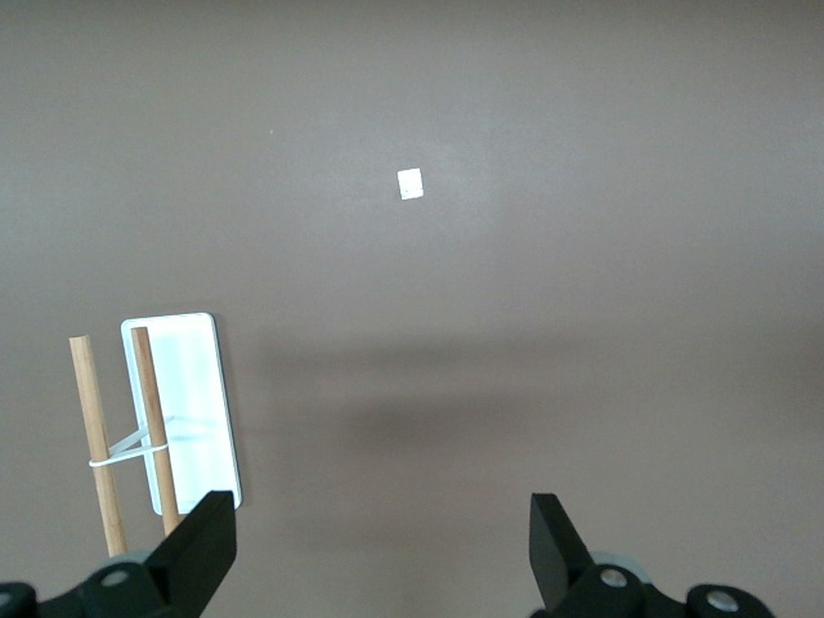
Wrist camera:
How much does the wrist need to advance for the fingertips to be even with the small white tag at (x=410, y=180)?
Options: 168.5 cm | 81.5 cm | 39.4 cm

39.4 cm

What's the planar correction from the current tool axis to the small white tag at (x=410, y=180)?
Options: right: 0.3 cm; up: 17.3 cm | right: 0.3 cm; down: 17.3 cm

right: 0.3 cm; up: 17.3 cm

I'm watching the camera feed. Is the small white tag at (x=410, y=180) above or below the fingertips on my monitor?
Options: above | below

above

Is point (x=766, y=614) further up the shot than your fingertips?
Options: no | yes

no

